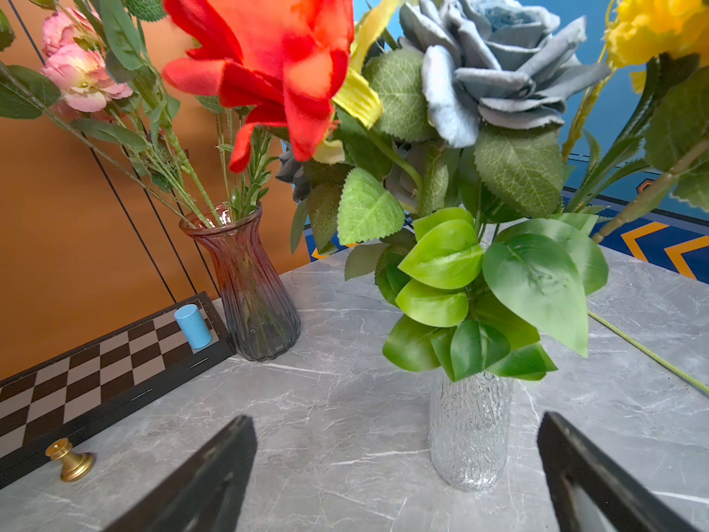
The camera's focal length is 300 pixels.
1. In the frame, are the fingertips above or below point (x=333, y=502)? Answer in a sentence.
In the frame, the fingertips are above point (x=333, y=502).
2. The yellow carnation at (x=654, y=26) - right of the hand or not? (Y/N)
Y
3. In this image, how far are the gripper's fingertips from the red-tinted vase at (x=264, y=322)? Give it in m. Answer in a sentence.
It measures 0.402 m.
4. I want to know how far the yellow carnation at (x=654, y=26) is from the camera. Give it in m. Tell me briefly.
0.125 m from the camera.
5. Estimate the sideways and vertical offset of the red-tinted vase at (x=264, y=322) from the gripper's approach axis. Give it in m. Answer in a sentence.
Go 0.200 m left and 0.188 m down.
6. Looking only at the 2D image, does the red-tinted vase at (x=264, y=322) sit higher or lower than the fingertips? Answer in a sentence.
In the 2D image, the red-tinted vase at (x=264, y=322) appears higher than the fingertips.
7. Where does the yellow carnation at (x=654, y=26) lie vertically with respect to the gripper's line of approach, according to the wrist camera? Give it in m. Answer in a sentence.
Go 0.114 m up.
